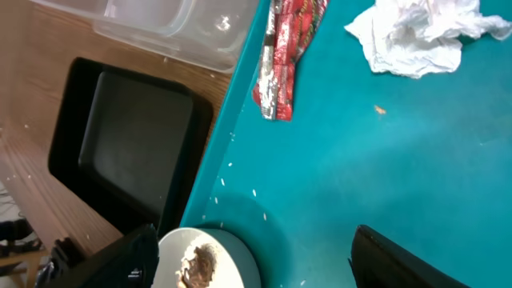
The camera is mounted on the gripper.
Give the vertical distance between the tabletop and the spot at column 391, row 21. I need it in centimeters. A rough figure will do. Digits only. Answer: 2
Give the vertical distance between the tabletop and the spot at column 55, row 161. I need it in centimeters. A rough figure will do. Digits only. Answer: 4
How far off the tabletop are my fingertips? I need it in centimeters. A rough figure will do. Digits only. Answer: 15
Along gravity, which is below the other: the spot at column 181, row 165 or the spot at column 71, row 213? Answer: spot at column 71, row 213
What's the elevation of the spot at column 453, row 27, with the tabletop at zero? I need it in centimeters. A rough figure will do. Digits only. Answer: 2
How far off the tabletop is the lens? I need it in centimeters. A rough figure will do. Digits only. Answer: 23
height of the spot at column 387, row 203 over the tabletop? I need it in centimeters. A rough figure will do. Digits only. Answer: 0
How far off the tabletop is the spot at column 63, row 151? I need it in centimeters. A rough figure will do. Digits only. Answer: 3
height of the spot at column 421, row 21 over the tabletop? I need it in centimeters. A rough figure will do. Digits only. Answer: 3
